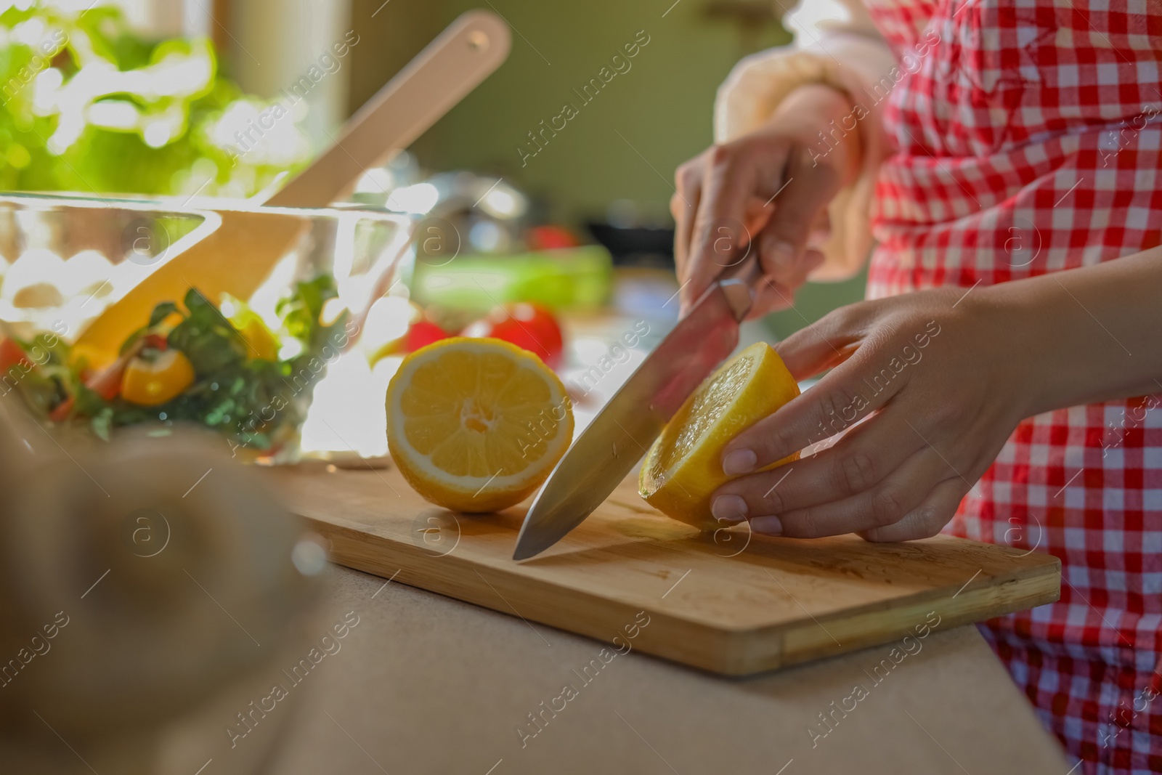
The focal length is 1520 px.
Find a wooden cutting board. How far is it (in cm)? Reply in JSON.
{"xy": [671, 574], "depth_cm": 50.6}
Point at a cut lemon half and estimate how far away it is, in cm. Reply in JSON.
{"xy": [710, 432], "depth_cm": 53.6}
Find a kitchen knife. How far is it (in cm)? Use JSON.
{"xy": [640, 410], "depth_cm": 58.3}
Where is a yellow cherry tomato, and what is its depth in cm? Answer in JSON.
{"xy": [157, 378], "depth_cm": 58.3}
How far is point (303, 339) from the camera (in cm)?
62.6
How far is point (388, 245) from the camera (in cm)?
67.7
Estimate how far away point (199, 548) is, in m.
0.33
